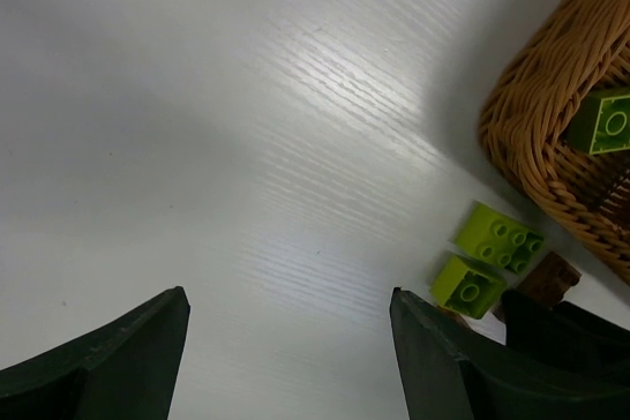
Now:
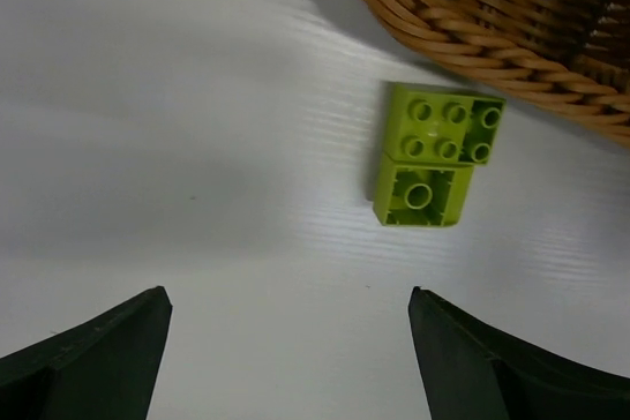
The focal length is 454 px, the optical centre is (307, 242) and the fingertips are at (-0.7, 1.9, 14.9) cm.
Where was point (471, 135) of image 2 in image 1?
[518, 253]
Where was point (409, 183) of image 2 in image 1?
[468, 282]
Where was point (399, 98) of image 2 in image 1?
[484, 215]
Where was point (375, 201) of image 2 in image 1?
[433, 286]
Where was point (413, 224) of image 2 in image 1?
[459, 311]
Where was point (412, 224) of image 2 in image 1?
[458, 311]
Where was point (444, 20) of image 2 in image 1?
[558, 189]
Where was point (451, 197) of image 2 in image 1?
[488, 300]
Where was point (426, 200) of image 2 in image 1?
[473, 296]
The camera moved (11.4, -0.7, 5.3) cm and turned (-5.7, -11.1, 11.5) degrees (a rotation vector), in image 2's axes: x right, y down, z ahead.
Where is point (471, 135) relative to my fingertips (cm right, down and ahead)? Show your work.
Same point in image 1: (518, 253)
Lens distortion: small
Corrected for the turn = (518, 253) rotated by (5.7, 11.1, -11.5) degrees = (632, 149)
Parallax in x = 632 − 471 = 161 px
Pixels from centre = 632 − 307 = 325 px
Depth = (focal length × move right − pixels from centre × move ahead) ÷ parallax = (454 × 11.4 − 325 × 5.3) ÷ 161 = (5175.6 − 1722.5) ÷ 161 = 3453.1 ÷ 161 = 21.4 cm
Right of the camera = (x − centre x) × depth ÷ focal length = (471 − 307) × 21.4 ÷ 454 = 7.7 cm
Down from the camera = (y − centre y) × depth ÷ focal length = (135 − 242) × 21.4 ÷ 454 = -5.0 cm
From the fingertips = (right, down, depth) − fingertips = (7.7, -5.0, 21.4) − (-0.7, 1.9, 14.9) = (8.4, -6.9, 6.5) cm
Between the fingers? no
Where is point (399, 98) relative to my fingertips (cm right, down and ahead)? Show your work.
Same point in image 1: (484, 215)
Lens distortion: small
Corrected for the turn = (484, 215) rotated by (5.7, 11.1, -11.5) degrees = (583, 116)
Parallax in x = 583 − 399 = 184 px
Pixels from centre = 583 − 307 = 276 px
Depth = (focal length × move right − pixels from centre × move ahead) ÷ parallax = (454 × 11.4 − 276 × 5.3) ÷ 184 = (5175.6 − 1462.8) ÷ 184 = 3712.8 ÷ 184 = 20.2 cm
Right of the camera = (x − centre x) × depth ÷ focal length = (399 − 307) × 20.2 ÷ 454 = 4.1 cm
Down from the camera = (y − centre y) × depth ÷ focal length = (98 − 242) × 20.2 ÷ 454 = -6.4 cm
From the fingertips = (right, down, depth) − fingertips = (4.1, -6.4, 20.2) − (-0.7, 1.9, 14.9) = (4.8, -8.3, 5.3) cm
Between the fingers? no
